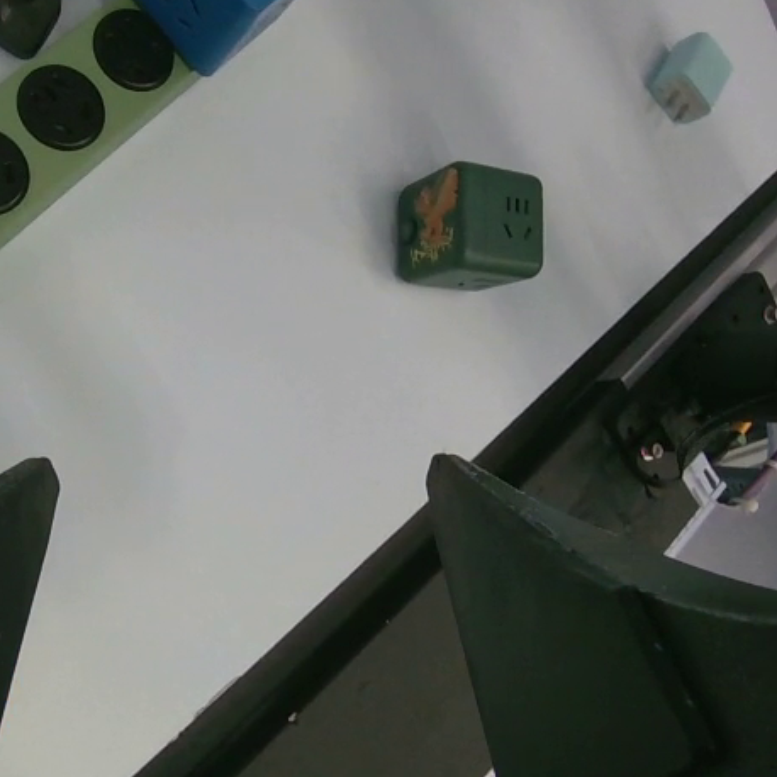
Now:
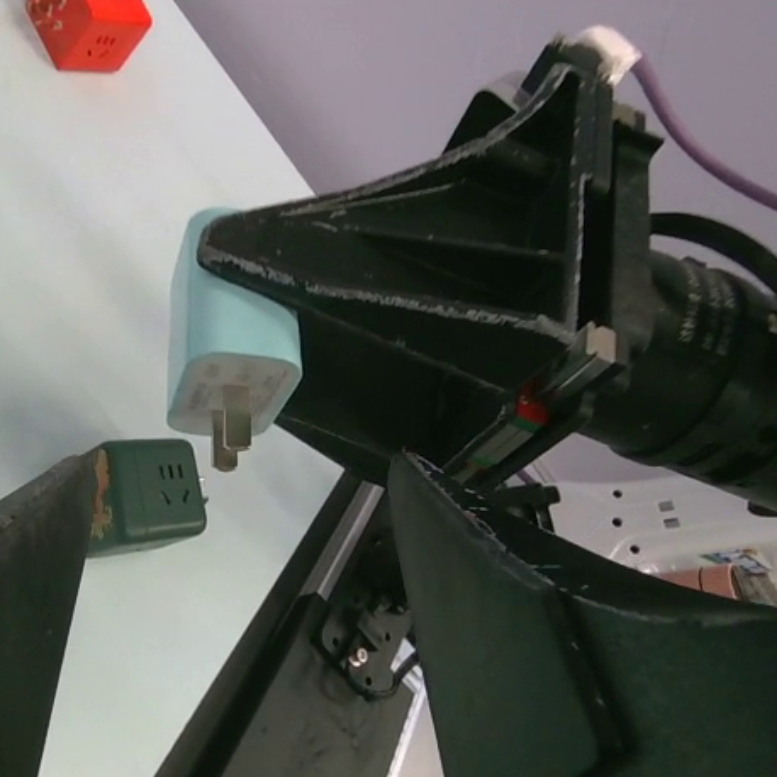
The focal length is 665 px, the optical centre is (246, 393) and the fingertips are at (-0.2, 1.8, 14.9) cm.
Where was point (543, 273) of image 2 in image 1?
out of view
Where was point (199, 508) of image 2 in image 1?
[538, 249]
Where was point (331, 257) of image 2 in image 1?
out of view
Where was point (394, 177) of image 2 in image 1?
out of view
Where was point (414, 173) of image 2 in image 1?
out of view
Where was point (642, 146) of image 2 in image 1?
out of view
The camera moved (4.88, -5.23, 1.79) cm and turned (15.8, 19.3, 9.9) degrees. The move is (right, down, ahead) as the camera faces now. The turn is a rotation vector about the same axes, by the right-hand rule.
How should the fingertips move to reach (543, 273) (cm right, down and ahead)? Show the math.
Same point in image 1: out of view, so can't triangulate
Estimated depth ≈ 15.1 cm
Right of the camera = (x - centre x) · depth / focal length = (543 - 246) · 15.1 / 665 = 6.7 cm
Down from the camera = (y - centre y) · depth / focal length = (273 - 393) · 15.1 / 665 = -2.7 cm
From the fingertips = (right, down, depth) - fingertips = (6.7, -2.7, 15.1) - (-0.2, 1.8, 14.9) = (6.9, -4.5, 0.2) cm
Between the fingers? no
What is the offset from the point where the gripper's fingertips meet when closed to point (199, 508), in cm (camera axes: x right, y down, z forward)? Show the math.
Same point in image 1: (538, 249)
Lens distortion: small
With the camera's turn undone = (538, 249) rotated by (-15.8, -19.3, -9.9) degrees = (283, 415)
Disparity in y = 415 - 508 = -93 px
Pixels from centre = 415 - 393 = 22 px
Depth = (focal length · move down - pixels from centre · move ahead) / disparity = (665 · (-5.23) - 22 · 1.79) / (-93) = (-3477.95 - 39.38) / (-93) = -3517.33 / (-93) = 37.8 cm
Right of the camera = (x - centre x) · depth / focal length = (199 - 246) · 37.8 / 665 = -2.7 cm
Down from the camera = (y - centre y) · depth / focal length = (508 - 393) · 37.8 / 665 = 6.5 cm
From the fingertips = (right, down, depth) - fingertips = (-2.7, 6.5, 37.8) - (-0.2, 1.8, 14.9) = (-2.5, 4.7, 22.9) cm
Between the fingers? no
